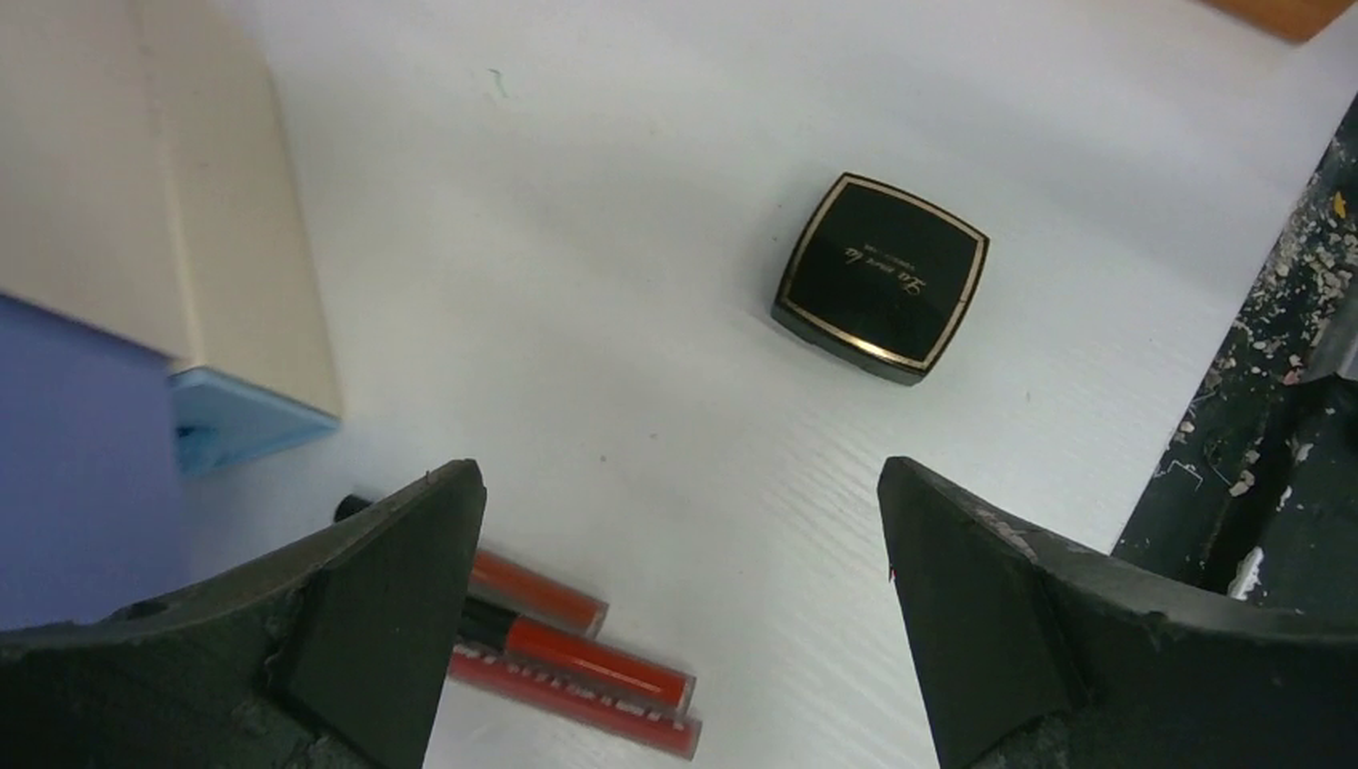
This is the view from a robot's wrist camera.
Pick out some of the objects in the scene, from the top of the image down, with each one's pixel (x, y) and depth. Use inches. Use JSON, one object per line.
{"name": "blue and beige box", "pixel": [149, 199], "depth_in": 7.5}
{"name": "black square box", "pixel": [881, 277], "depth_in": 10.0}
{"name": "red marker", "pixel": [481, 622], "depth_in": 9.3}
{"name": "red marker", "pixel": [540, 686], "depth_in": 9.1}

